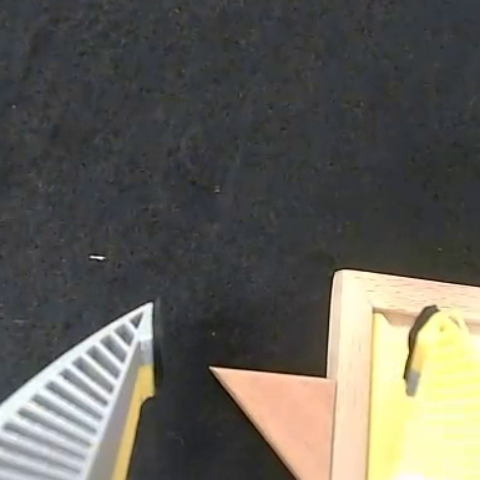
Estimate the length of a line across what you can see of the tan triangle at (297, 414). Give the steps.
Actual span ≈ 2.5 cm
Edges: (266, 439), (336, 384)
Span in the image = √((336 − 266)² + (439 − 384)²) = 89 px
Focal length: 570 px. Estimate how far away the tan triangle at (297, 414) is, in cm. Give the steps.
Distance from the camera = focal length × actual span / span in the image = 570 × 2.5 / 89 = 16.0 cm
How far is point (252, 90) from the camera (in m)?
0.178
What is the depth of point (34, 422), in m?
0.093
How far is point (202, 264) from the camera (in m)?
0.164
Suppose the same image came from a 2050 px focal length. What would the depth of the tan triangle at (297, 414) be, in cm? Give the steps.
Distance from the camera = focal length × actual span / span in the image = 2050 × 2.5 / 89 = 57.6 cm
